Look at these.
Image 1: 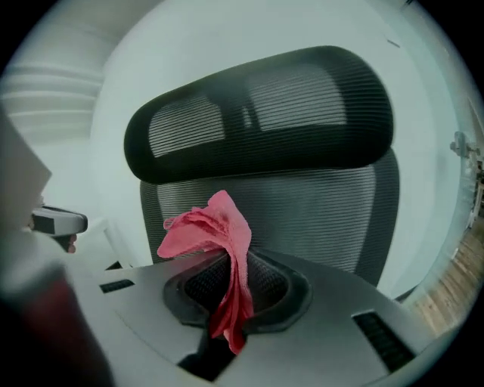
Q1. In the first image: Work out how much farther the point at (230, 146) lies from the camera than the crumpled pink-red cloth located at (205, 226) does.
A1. 0.9 in more distance.

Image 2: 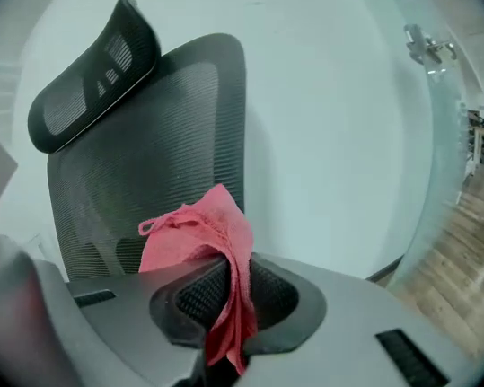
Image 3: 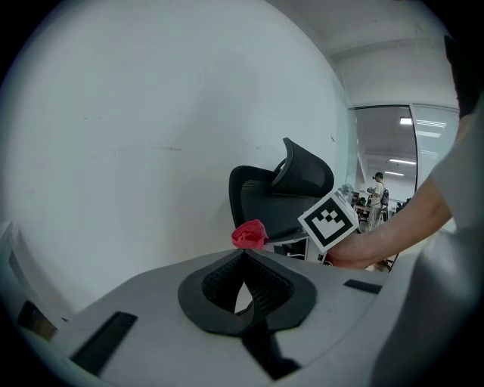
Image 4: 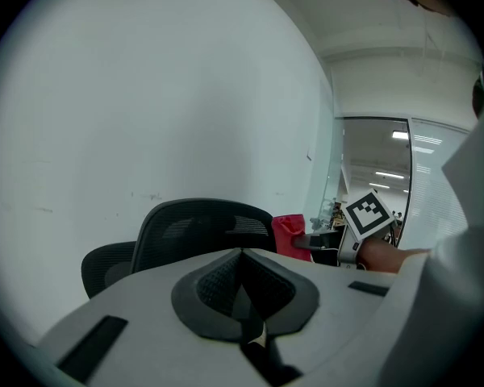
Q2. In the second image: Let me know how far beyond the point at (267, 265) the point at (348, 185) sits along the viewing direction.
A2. 4.4 in behind.

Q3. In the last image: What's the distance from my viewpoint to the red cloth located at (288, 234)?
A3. Looks like 9.7 in.

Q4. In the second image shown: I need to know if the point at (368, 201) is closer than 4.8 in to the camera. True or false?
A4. false

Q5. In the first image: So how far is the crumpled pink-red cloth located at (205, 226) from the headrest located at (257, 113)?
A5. It's about 5.1 in.

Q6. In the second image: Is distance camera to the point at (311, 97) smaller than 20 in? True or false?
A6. true

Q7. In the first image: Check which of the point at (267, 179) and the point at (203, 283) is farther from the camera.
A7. The point at (267, 179) lies farther out.

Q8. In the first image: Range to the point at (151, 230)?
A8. I'd estimate 8.8 in.

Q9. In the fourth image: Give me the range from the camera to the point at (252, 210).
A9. Depth: 11.2 in.

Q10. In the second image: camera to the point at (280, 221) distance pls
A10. The point at (280, 221) sits about 7.8 in away.

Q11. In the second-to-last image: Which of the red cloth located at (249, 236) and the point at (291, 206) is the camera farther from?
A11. The point at (291, 206) is the farther one.

